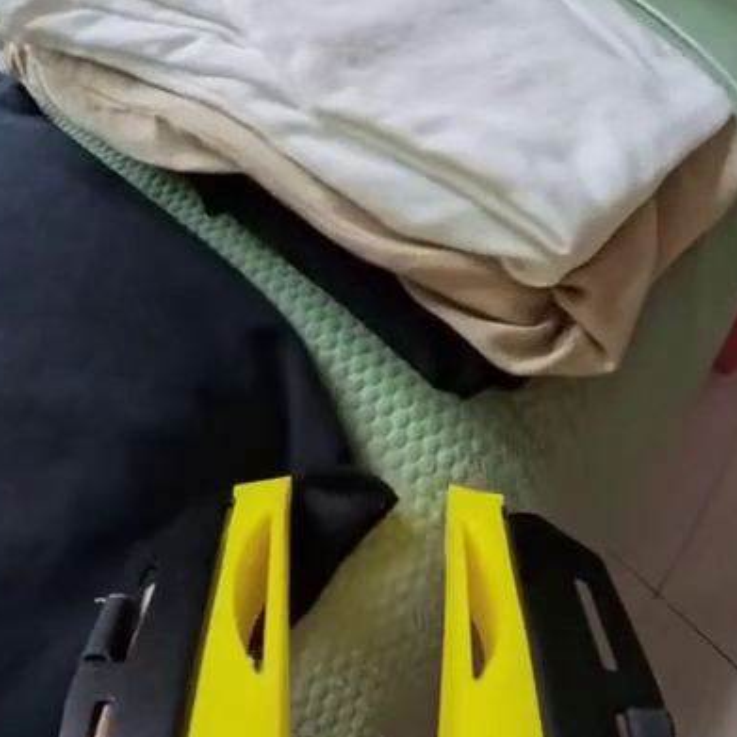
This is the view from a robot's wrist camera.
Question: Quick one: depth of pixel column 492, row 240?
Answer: 15.1cm

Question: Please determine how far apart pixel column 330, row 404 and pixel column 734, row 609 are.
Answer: 82.0cm

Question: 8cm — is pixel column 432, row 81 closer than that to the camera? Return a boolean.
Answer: false

